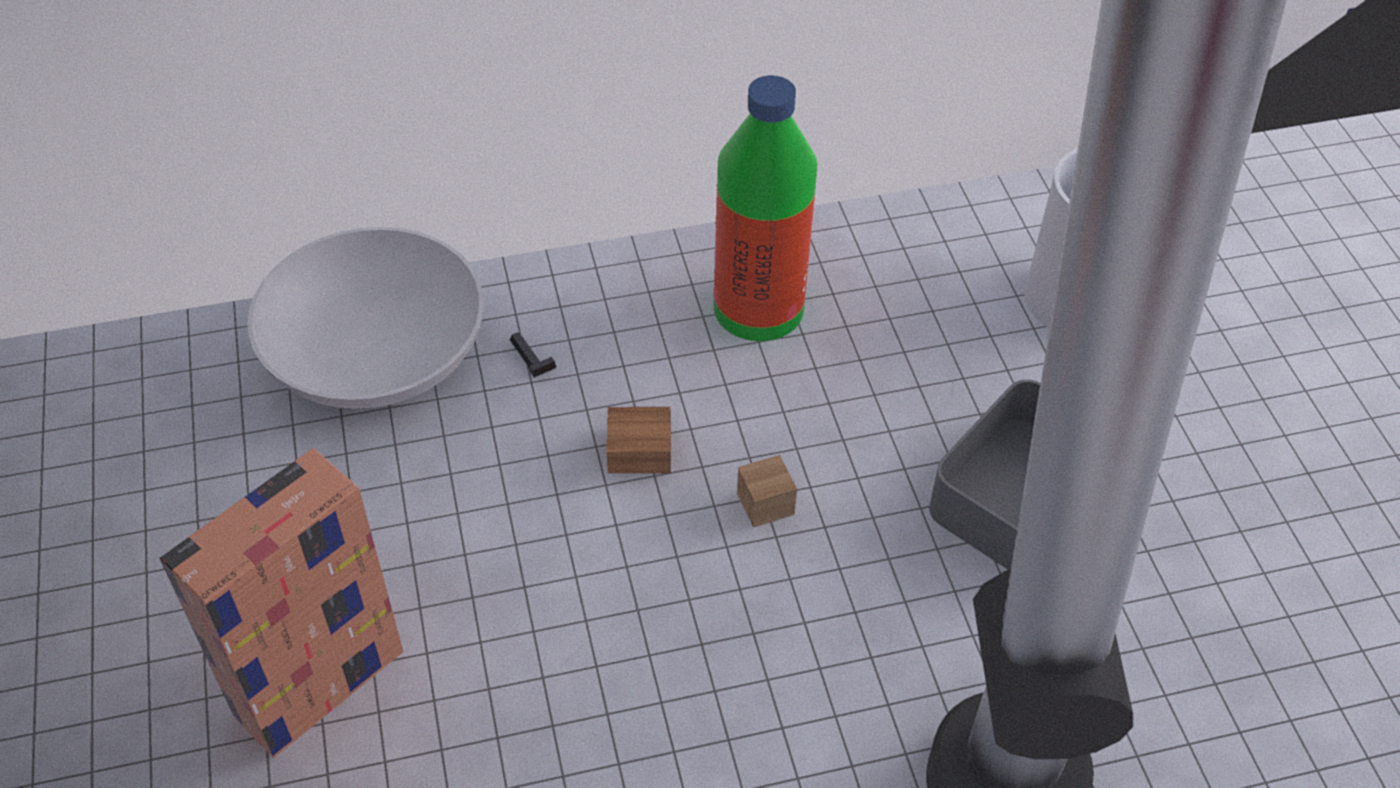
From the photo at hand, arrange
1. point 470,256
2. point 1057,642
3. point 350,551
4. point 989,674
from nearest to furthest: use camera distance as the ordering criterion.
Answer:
1. point 1057,642
2. point 989,674
3. point 350,551
4. point 470,256

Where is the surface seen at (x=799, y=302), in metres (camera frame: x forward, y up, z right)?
(1.079, 0.064, 0.070)

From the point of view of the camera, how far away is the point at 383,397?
1.00 m

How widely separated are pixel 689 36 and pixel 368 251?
1741 mm

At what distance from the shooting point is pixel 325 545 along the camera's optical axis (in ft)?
2.63

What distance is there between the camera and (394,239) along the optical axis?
110.2 centimetres

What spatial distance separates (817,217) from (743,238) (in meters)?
0.17

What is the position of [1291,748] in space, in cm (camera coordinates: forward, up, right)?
(89.5, -20.6, 34.4)

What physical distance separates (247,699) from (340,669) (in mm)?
67

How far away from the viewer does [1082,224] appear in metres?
0.52

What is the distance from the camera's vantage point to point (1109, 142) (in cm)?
48.4

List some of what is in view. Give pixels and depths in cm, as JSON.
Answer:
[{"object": "bowl", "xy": [366, 316], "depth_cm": 109.5}, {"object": "bottle", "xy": [764, 217], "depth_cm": 99.6}]

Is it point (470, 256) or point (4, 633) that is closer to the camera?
point (4, 633)

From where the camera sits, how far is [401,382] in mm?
1056

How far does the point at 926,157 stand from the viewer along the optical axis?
2.55 metres

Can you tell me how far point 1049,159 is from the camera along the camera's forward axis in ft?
8.37

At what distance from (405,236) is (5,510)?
32.1cm

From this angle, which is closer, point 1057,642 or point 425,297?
point 1057,642
